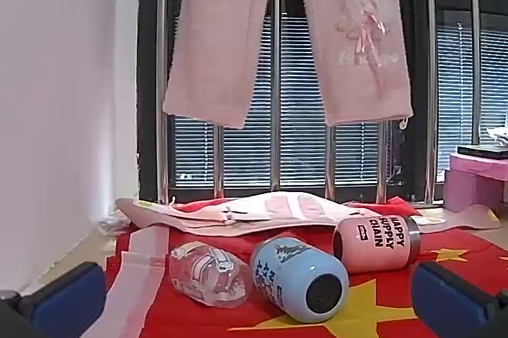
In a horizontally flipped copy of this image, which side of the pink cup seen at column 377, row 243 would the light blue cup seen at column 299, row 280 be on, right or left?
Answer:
right
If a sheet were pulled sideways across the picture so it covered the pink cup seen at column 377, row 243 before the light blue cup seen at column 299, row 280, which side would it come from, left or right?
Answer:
right
